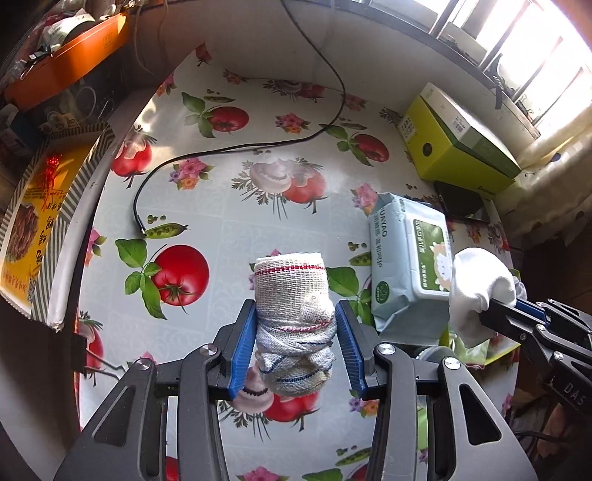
Is it more than 500 mm from the camera to the table at 229,222? (Y/N)
Answer:
N.
How much extra distance from the camera does point 443,172 have compared with the rolled cloth at 292,295? In millimetres, please.
Answer:
222 mm.
Point 221,433 — depth? In millimetres, please.
Answer:
169 mm.
distance from point 443,172 to the table at 229,222? In millimetres, please.
Answer:
367 mm.
Length of the straight line joining the rolled cloth at 292,295 and point 249,115? In millimetres, please.
Answer:
330 mm.
